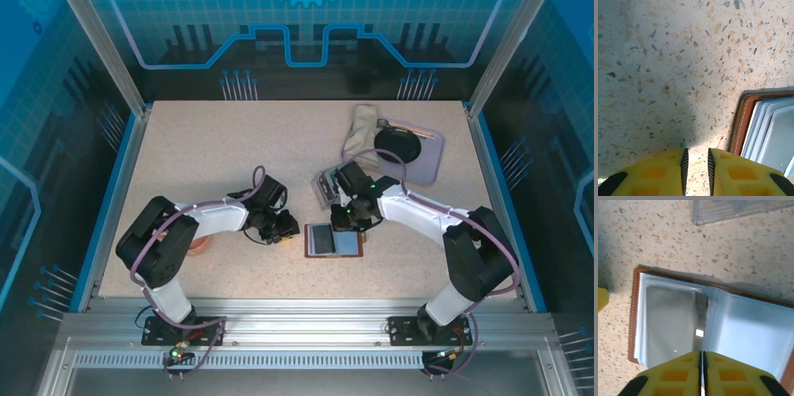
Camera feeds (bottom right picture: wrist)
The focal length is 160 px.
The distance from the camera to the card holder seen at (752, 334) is 0.124 meters.
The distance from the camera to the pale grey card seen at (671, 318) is 0.139 meters.
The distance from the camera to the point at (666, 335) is 0.145 meters.
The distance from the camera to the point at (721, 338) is 0.133 meters.
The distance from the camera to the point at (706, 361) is 0.076 meters.
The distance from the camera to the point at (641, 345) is 0.159 meters.
